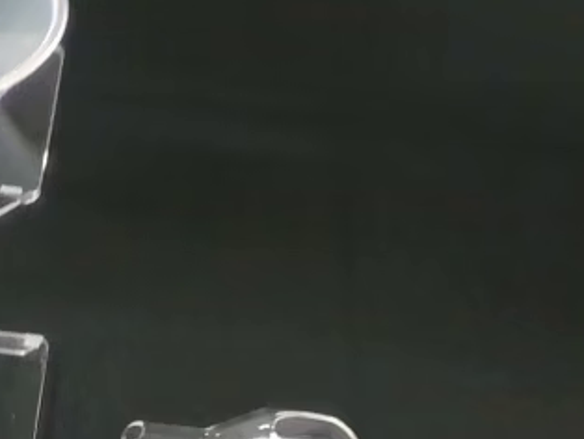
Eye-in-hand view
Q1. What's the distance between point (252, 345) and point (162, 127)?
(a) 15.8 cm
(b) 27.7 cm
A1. (a)

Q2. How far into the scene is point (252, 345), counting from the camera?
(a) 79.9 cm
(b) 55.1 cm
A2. (b)

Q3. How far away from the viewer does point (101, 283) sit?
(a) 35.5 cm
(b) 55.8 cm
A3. (b)

